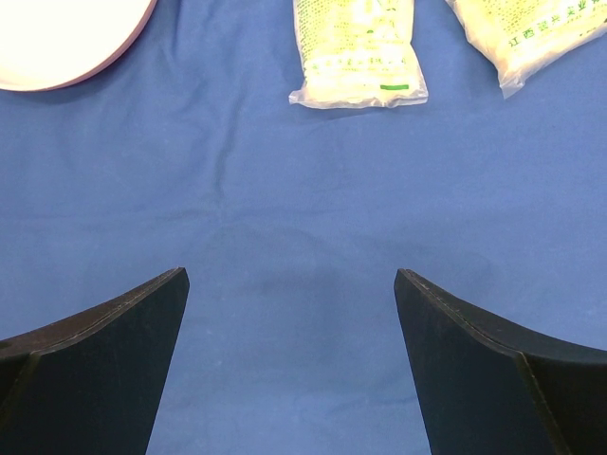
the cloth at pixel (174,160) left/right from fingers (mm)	left by 90
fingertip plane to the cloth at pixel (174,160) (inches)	5.2
